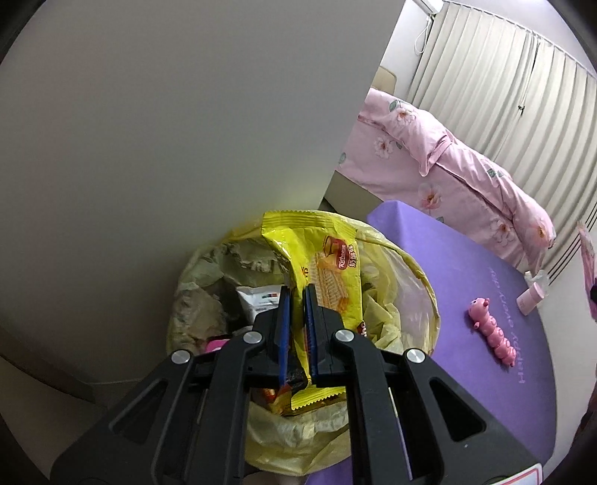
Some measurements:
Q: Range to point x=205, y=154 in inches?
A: 6 inches
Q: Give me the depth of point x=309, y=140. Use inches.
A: 8 inches
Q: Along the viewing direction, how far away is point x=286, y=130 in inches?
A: 7 inches
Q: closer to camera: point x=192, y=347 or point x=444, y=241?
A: point x=192, y=347
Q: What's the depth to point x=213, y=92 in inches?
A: 5 inches
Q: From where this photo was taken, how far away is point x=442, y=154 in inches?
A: 27 inches
